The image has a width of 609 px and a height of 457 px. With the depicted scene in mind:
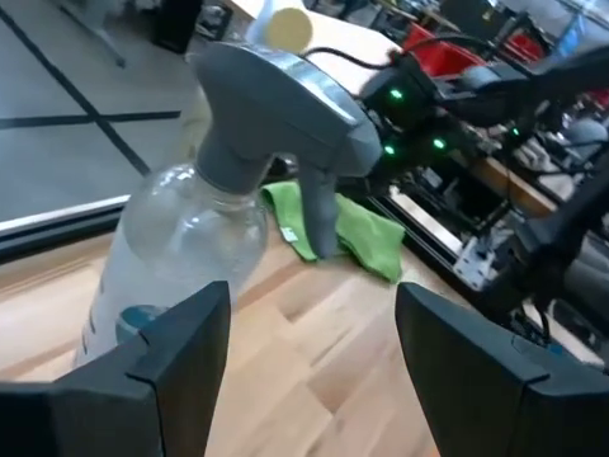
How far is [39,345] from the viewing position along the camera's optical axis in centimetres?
29.1

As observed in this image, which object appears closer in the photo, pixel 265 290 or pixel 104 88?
pixel 265 290

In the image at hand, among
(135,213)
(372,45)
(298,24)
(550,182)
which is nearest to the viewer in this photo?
(135,213)

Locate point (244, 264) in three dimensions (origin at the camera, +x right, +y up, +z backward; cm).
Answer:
(-2.9, -1.7, -19.5)

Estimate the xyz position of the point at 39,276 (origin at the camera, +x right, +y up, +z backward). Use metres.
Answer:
(-0.222, -0.040, -0.330)

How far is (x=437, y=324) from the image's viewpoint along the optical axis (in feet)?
0.28

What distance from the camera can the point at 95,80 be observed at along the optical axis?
2352mm

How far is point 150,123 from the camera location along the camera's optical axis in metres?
2.30

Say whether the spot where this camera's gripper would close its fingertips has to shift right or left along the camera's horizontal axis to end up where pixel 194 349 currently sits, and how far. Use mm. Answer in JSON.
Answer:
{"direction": "left", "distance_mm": 23}

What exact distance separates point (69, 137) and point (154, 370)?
2.15 meters

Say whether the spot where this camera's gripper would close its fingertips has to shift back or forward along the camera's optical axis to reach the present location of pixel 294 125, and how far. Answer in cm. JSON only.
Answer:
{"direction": "forward", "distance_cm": 3.6}

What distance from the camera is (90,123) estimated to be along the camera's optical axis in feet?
6.64

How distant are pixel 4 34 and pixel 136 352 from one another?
2936 millimetres

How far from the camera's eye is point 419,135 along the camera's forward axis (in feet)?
1.65

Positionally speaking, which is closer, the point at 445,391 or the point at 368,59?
the point at 445,391

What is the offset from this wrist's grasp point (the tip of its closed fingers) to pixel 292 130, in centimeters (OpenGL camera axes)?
(-0.8, 5.5, -3.8)

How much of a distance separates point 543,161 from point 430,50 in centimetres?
67.9

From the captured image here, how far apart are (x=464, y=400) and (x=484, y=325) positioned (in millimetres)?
15

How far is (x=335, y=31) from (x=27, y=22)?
1.94 m

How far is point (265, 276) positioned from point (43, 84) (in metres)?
2.22

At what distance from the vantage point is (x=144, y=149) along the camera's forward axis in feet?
6.88

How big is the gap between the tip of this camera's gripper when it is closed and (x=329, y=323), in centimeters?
37.2

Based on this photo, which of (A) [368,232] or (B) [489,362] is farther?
(A) [368,232]

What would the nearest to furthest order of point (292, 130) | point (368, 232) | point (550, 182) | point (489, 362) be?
point (489, 362), point (292, 130), point (368, 232), point (550, 182)

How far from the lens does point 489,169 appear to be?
158.9 cm

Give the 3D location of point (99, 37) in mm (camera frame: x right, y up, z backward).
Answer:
(-1423, 1326, -2763)

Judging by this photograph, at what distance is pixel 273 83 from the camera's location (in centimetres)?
14.5
